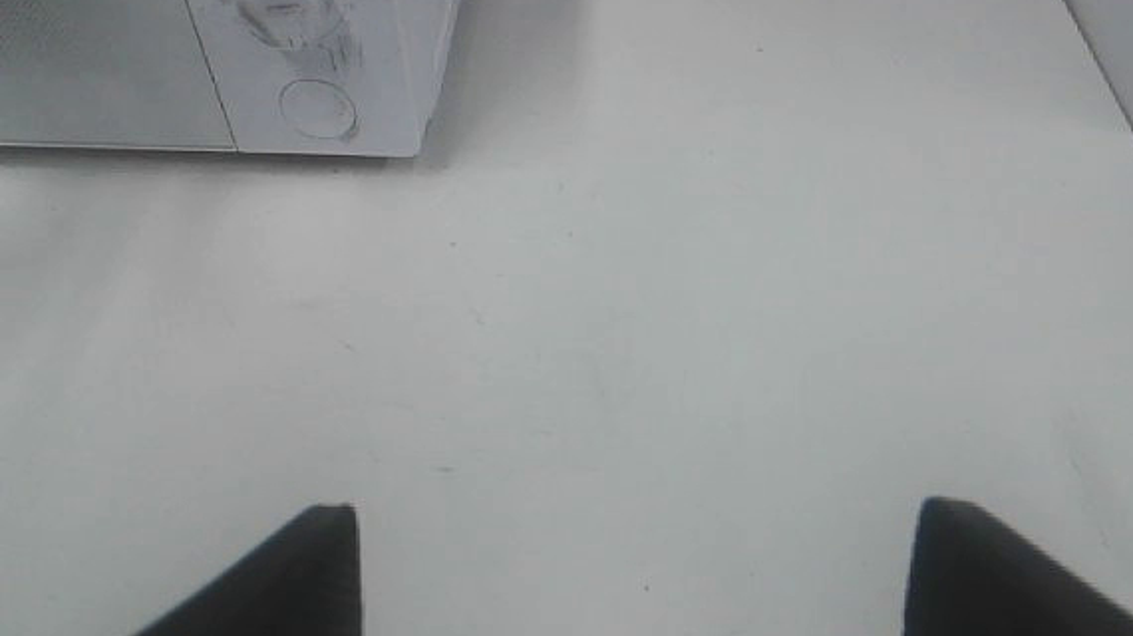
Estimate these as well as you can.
What's the actual width across the round button at (315, 106)? Use a full sentence.
The round button at (315, 106) is approximately 3.6 centimeters in width.

Can you tell how far the microwave is from the camera? Use a full sentence.
Looking through the camera, the microwave is about 45.1 centimeters away.

